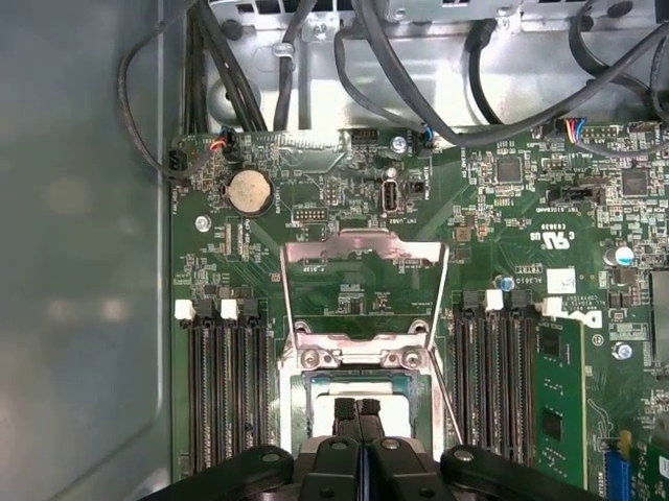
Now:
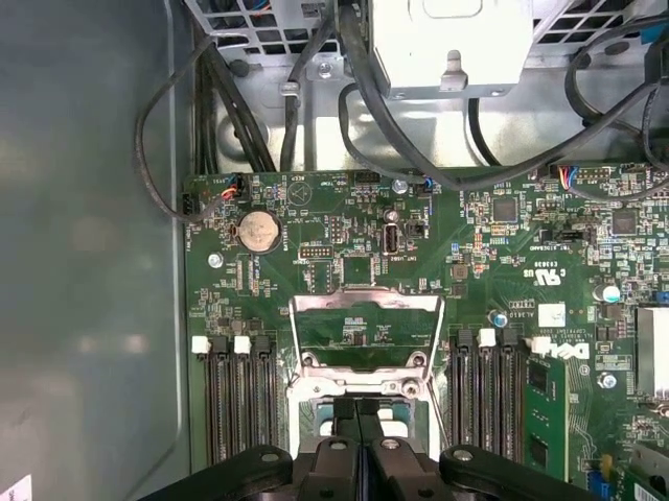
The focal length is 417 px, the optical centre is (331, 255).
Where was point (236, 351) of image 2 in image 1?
[223, 316]
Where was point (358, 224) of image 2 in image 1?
[354, 185]
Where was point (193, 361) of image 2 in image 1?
[177, 332]
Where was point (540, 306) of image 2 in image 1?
[549, 271]
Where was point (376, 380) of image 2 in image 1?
[375, 349]
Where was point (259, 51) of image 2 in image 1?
[253, 9]
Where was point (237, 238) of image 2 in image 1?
[226, 199]
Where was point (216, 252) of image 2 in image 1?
[204, 214]
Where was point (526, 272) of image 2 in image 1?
[532, 235]
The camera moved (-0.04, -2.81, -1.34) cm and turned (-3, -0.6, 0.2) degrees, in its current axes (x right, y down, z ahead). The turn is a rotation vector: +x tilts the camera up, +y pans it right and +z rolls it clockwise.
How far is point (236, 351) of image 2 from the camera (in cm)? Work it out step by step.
Match in image 1: (223, 316)
Lens distortion: small
With the camera's turn undone = (223, 316) rotated by (3, 0.6, -0.2) degrees = (228, 294)
Parallax in y = 294 - 351 = -57 px
Pixels from centre = 294 - 255 = 39 px
Depth = (focal length * move down - pixels from centre * move ahead) / parallax = (417 * (-2.81) - 39 * (-1.34)) / (-57) = (-1171.77 - (-52.26)) / (-57) = -1119.51 / (-57) = 19.6 cm
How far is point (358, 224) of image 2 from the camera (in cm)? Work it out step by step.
Match in image 1: (354, 185)
Lens distortion: small
With the camera's turn undone = (354, 185) rotated by (3, 0.6, -0.2) degrees = (358, 162)
Parallax in y = 162 - 224 = -62 px
Pixels from centre = 162 - 255 = -93 px
Depth = (focal length * move down - pixels from centre * move ahead) / parallax = (417 * (-2.81) - (-93) * (-1.34)) / (-62) = (-1171.77 - 124.62) / (-62) = -1296.39 / (-62) = 20.9 cm
